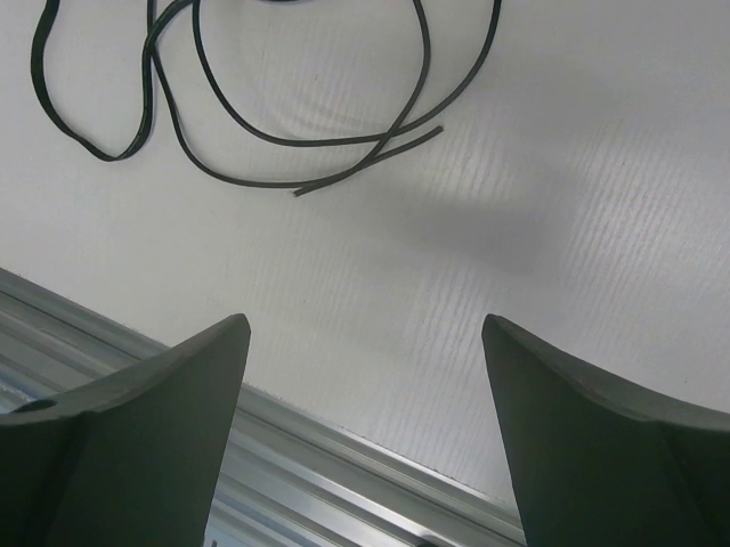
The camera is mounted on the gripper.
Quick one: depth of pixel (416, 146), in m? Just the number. 0.229
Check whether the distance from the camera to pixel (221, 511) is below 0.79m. yes
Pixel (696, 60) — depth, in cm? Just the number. 18.2
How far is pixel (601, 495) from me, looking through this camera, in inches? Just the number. 2.9
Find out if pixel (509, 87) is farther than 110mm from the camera yes
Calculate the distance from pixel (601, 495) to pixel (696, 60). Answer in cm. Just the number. 19.0
